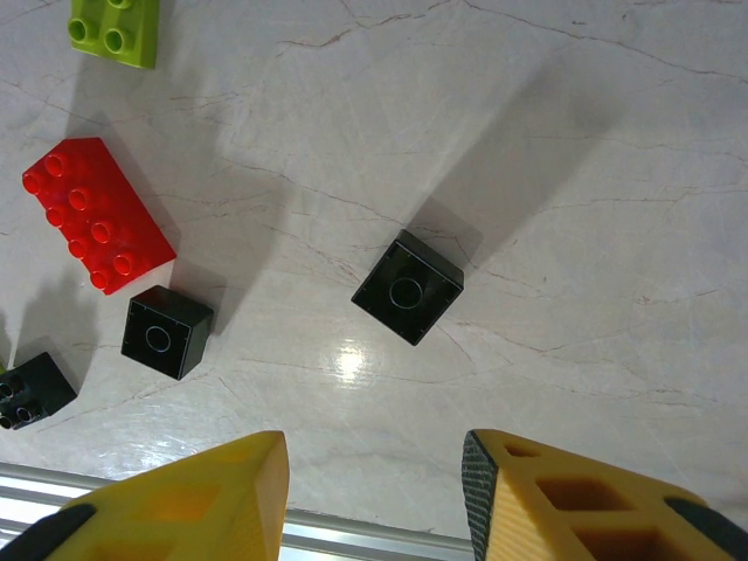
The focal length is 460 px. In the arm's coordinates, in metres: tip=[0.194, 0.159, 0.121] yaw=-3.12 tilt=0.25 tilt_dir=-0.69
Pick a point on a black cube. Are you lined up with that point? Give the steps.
Black cube: at (406, 288)
Going straight down, the gripper lands at: (419, 306)
Offset right in the picture ≈ -0.005 m
Offset up in the picture ≈ 0.007 m
Picture right, in the arm's axes = (cos(yaw), sin(yaw)) = (cos(-3.12), sin(-3.12)) = (-1.000, -0.022)
Picture up, in the arm's axes = (-sin(yaw), cos(yaw)) = (0.022, -1.000)
Move = offset right · picture right + offset up · picture up = -0.005 · (-1.000, -0.022) + 0.007 · (0.022, -1.000) = (0.005, -0.007) m
Goal = tip + move = (0.194, 0.159) + (0.005, -0.007) = (0.199, 0.152) m
Length of the move = √(0.005² + (-0.007)²) = 0.009 m
Lined up (within 0.02 m)? 0.009 < 0.02, so yes
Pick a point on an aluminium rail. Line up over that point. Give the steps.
Aluminium rail: at (351, 526)
Going straight down, the gripper lands at: (419, 306)
Offset right in the picture ≈ -0.038 m
Offset up in the picture ≈ -0.142 m
Picture right, in the arm's axes = (cos(yaw), sin(yaw)) = (cos(-3.12), sin(-3.12)) = (-1.000, -0.022)
Picture up, in the arm's axes = (-sin(yaw), cos(yaw)) = (0.022, -1.000)
Move = offset right · picture right + offset up · picture up = -0.038 · (-1.000, -0.022) + (-0.142) · (0.022, -1.000) = (0.035, 0.143) m
Goal = tip + move = (0.194, 0.159) + (0.035, 0.143) = (0.229, 0.302) m
Length of the move = √(0.035² + 0.143²) = 0.147 m
Lined up already (within 0.02 m)? 0.147 ≥ 0.02, so no
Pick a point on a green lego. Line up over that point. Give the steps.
Green lego: at (113, 28)
Going straight down, the gripper lands at: (419, 306)
Offset right in the picture ≈ -0.119 m
Offset up in the picture ≈ 0.106 m
Picture right, in the arm's axes = (cos(yaw), sin(yaw)) = (cos(-3.12), sin(-3.12)) = (-1.000, -0.022)
Picture up, in the arm's axes = (-sin(yaw), cos(yaw)) = (0.022, -1.000)
Move = offset right · picture right + offset up · picture up = -0.119 · (-1.000, -0.022) + 0.106 · (0.022, -1.000) = (0.121, -0.103) m
Goal = tip + move = (0.194, 0.159) + (0.121, -0.103) = (0.315, 0.056) m
Length of the move = √(0.121² + (-0.103)²) = 0.159 m
Lined up already (within 0.02 m)? 0.159 ≥ 0.02, so no
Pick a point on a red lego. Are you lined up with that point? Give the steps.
Red lego: at (97, 228)
Going straight down, the gripper lands at: (419, 306)
Offset right in the picture ≈ -0.137 m
Offset up in the picture ≈ 0.029 m
Picture right, in the arm's axes = (cos(yaw), sin(yaw)) = (cos(-3.12), sin(-3.12)) = (-1.000, -0.022)
Picture up, in the arm's axes = (-sin(yaw), cos(yaw)) = (0.022, -1.000)
Move = offset right · picture right + offset up · picture up = -0.137 · (-1.000, -0.022) + 0.029 · (0.022, -1.000) = (0.138, -0.026) m
Goal = tip + move = (0.194, 0.159) + (0.138, -0.026) = (0.332, 0.133) m
Length of the move = √(0.138² + (-0.026)²) = 0.140 m
Lined up (within 0.02 m)? 0.140 ≥ 0.02, so no
